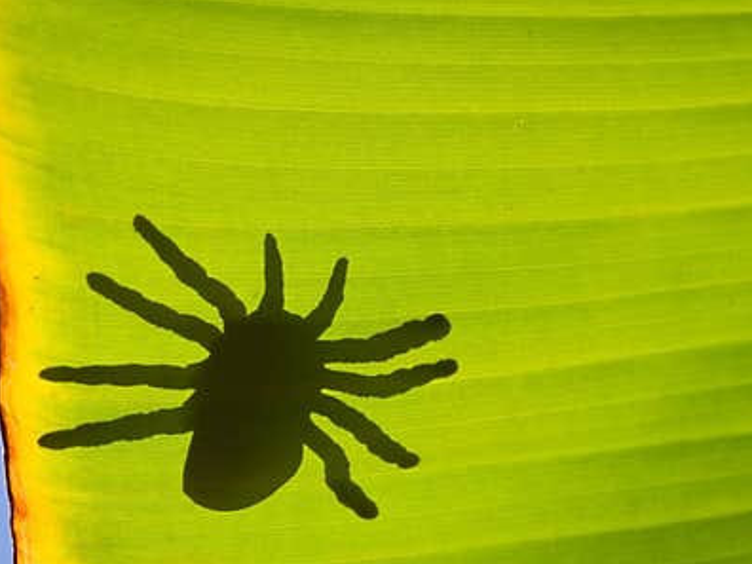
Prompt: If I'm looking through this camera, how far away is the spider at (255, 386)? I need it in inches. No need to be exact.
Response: 19 in.

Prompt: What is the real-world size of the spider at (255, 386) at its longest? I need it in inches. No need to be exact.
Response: 4 in.

